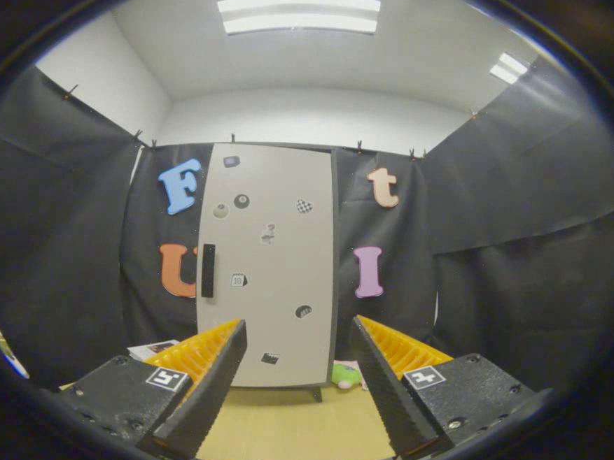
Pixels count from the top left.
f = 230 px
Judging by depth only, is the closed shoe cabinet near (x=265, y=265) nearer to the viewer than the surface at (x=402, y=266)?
Yes.

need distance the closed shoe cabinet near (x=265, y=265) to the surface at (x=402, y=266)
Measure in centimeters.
93.2 centimeters

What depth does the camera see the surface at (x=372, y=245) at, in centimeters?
Approximately 124.0 centimeters.

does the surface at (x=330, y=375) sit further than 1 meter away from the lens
No.

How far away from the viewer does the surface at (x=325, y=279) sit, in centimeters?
That's 59.5 centimeters.

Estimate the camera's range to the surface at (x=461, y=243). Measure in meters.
Maybe 1.031 meters.

